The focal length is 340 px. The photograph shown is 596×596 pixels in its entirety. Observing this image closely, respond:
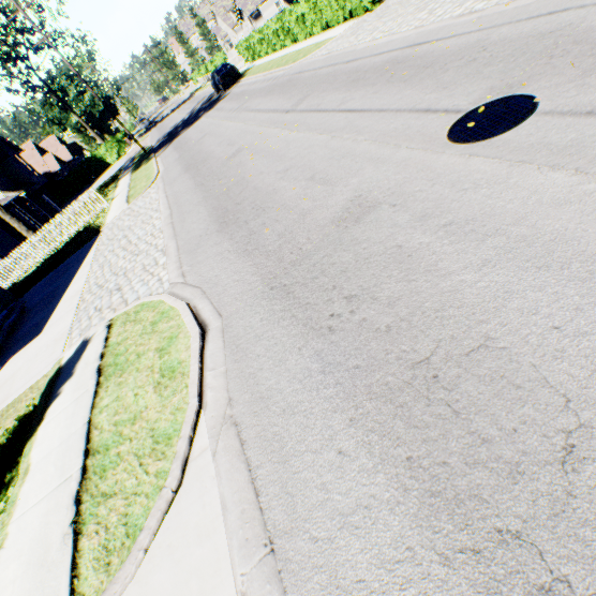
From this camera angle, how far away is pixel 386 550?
2.27 meters

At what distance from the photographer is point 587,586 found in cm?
175

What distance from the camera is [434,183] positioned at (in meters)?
4.56

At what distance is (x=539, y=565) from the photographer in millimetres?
1880

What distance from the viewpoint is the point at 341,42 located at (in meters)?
14.6

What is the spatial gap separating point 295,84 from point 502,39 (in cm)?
957

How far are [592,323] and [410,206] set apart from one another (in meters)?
2.55

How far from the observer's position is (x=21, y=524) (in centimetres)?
434

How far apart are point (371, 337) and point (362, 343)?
107 millimetres

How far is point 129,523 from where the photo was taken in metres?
3.43

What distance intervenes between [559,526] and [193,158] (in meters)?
16.7

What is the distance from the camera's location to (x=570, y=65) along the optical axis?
15.4 feet

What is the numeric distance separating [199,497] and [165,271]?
5.51 m

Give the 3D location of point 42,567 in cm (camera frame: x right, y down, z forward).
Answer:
(-272, 286, 368)

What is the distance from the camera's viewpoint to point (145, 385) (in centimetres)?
493

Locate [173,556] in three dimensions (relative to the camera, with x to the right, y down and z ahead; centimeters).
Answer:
(-108, 224, 302)

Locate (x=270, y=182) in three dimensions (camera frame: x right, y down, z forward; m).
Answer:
(-0.64, -2.69, 7.89)

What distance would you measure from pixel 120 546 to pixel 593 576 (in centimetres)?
366

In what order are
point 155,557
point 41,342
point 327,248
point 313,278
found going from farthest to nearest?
point 41,342 → point 327,248 → point 313,278 → point 155,557

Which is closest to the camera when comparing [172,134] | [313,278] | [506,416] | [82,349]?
[506,416]

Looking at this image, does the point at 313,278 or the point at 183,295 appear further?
the point at 183,295

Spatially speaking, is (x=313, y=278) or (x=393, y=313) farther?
(x=313, y=278)

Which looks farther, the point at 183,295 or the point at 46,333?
the point at 46,333
